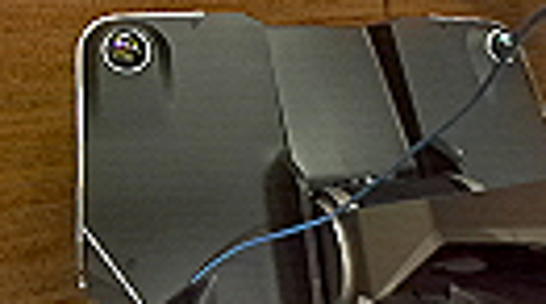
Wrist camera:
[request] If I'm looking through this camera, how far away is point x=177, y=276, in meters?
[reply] Around 0.383 m.
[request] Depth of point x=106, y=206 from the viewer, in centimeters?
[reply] 38.8 cm, roughly.
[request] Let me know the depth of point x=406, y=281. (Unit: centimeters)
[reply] Somewhere near 31.4 cm.
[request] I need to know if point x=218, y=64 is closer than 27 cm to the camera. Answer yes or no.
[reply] No
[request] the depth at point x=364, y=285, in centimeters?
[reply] Its depth is about 33.2 cm.
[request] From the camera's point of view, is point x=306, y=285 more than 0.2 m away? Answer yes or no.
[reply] Yes
